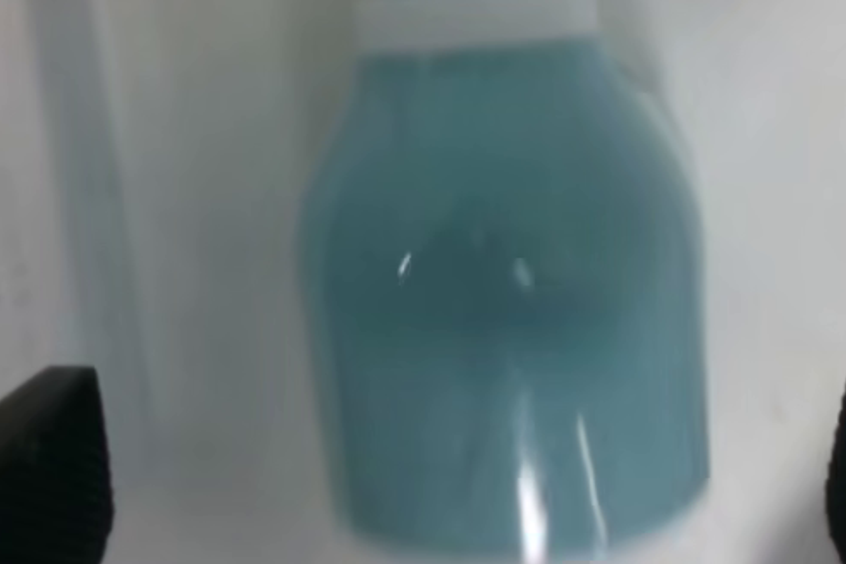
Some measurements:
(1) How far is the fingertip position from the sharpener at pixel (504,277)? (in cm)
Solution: 8.5 centimetres
